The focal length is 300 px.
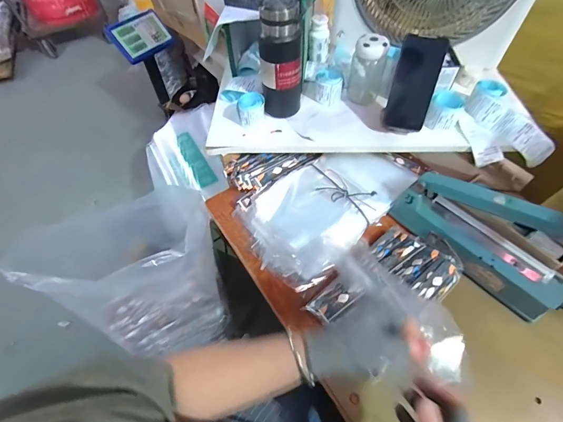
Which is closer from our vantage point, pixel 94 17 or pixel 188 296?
pixel 188 296

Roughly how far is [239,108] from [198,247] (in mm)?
318

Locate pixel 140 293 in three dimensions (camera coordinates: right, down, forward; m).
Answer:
(-0.315, 0.184, 0.663)

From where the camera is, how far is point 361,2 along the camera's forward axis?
669mm

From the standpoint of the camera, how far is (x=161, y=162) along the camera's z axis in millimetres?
1029

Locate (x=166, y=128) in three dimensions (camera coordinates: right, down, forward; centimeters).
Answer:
(-41.7, -30.1, 107.8)

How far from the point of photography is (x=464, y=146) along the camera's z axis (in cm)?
59.6

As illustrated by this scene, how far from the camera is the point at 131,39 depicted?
3.987ft

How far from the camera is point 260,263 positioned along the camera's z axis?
1.949ft

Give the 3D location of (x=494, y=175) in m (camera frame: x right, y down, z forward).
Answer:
(0.429, -0.072, 0.598)

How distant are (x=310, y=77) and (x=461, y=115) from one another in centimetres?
34.0

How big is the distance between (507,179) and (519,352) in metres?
0.34

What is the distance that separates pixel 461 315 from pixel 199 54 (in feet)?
5.53

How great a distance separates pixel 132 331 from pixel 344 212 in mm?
524

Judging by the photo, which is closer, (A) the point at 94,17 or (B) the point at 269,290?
(B) the point at 269,290

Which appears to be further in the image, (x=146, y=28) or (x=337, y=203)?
(x=146, y=28)

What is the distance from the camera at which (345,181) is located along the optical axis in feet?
2.09

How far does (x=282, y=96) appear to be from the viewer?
2.103 ft

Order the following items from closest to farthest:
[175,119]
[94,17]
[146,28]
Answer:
[175,119] → [146,28] → [94,17]

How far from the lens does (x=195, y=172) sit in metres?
0.96

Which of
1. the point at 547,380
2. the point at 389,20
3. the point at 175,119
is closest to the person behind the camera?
the point at 547,380

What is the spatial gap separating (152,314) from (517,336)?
2.492ft

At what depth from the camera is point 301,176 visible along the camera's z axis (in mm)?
649
